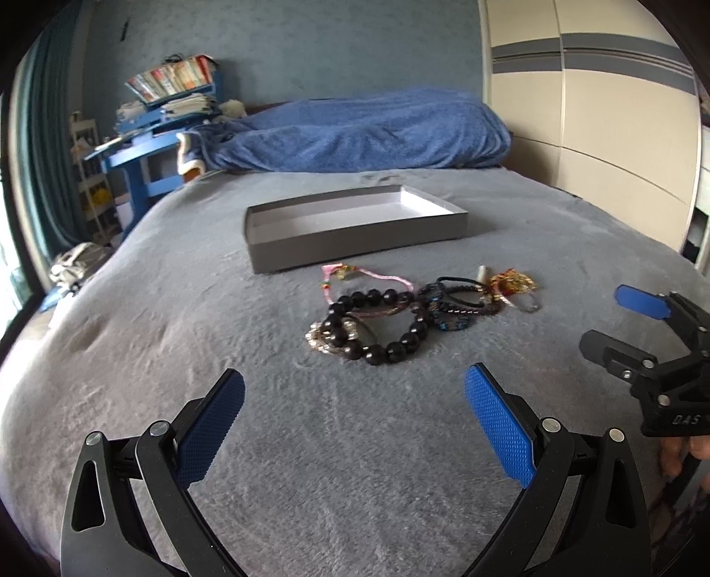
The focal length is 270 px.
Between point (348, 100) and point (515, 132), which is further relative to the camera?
point (515, 132)

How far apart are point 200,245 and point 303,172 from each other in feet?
2.102

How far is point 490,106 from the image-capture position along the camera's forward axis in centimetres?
155.9

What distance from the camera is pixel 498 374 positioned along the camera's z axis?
0.541 feet

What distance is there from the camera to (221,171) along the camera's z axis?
86.8 cm

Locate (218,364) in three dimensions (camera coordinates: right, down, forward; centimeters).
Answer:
(-10.3, 5.3, 18.2)

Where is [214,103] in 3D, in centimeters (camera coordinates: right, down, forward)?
(-77.4, -103.9, 107.9)

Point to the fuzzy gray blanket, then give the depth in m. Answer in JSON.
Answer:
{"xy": [177, 310], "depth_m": 0.239}

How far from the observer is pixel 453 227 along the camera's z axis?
1.134ft

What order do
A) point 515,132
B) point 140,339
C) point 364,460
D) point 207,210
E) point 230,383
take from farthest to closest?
point 515,132 > point 207,210 > point 140,339 > point 364,460 > point 230,383

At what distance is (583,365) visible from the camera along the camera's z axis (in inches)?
6.16

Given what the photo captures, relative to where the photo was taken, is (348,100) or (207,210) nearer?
(207,210)

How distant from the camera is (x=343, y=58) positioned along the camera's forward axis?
1.297 metres

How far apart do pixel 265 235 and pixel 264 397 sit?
286mm

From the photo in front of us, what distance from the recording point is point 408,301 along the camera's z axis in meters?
0.235

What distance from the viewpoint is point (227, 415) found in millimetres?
91

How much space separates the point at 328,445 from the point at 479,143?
1.122 metres

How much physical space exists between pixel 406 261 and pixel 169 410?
273mm
